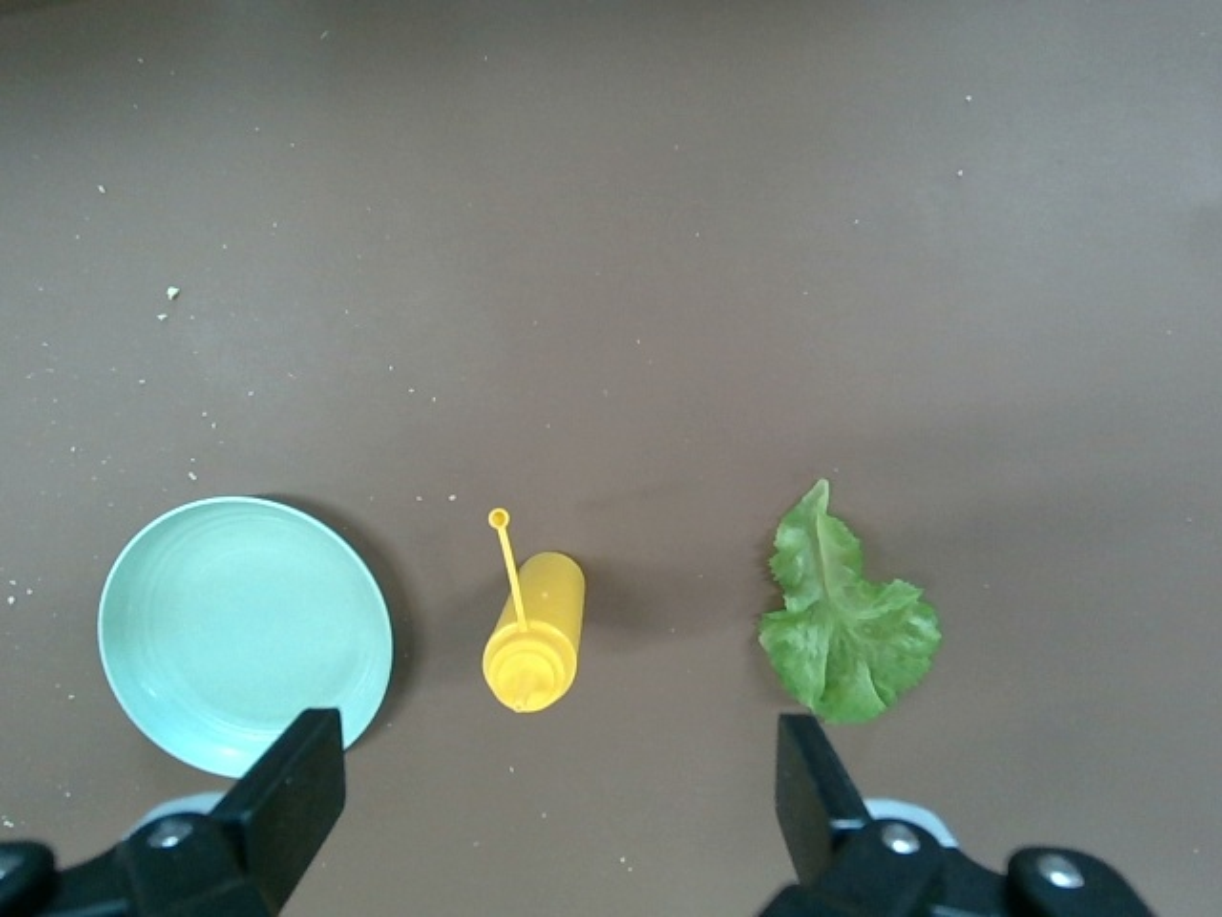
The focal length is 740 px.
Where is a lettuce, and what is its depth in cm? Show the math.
Location: (850, 640)
Endpoints: (775, 549), (901, 695)
Size in the image = sqrt((901 - 775)^2 + (695 - 549)^2) = 193 px
Actual size ≈ 14.0 cm
Distance from the camera = focal length * actual size / size in the image = 740 * 14.0 / 193 = 53.7 cm
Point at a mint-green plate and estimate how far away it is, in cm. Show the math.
Location: (243, 619)
Endpoints: (106, 669), (380, 593)
Size in the image = sqrt((380 - 106)^2 + (669 - 593)^2) = 284 px
Actual size ≈ 19.5 cm
Distance from the camera = focal length * actual size / size in the image = 740 * 19.5 / 284 = 50.8 cm
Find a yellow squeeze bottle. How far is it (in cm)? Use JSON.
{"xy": [537, 639], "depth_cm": 36.3}
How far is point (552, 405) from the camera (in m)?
0.493
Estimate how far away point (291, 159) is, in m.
0.472
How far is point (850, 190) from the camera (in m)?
0.473
